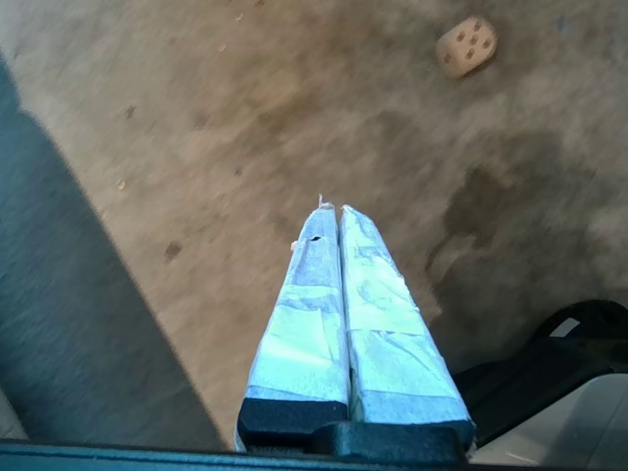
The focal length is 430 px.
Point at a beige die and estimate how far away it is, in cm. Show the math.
Pixel: (466, 48)
Opposite edges: (454, 27), (480, 65)
Apparent size = sqrt((480 - 454)^2 + (65 - 27)^2) = 46 px
Real size: about 5.2 cm
Distance = focal length * real size / apparent size = 430 * 5.2 / 46 = 48.6 cm
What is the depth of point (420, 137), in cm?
54.8
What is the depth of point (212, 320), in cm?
59.6
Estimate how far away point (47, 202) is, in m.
0.58
